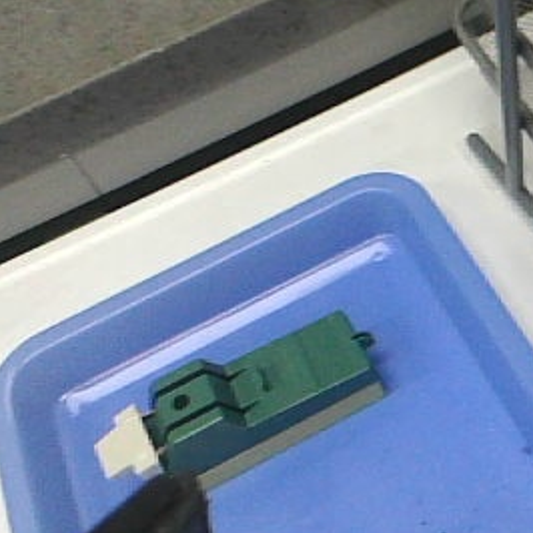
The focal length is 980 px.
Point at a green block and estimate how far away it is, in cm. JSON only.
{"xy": [221, 419], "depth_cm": 45.9}
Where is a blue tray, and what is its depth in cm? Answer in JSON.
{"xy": [475, 475], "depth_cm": 46.5}
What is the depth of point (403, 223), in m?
0.542
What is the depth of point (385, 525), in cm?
46.1
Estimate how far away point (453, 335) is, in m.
0.513
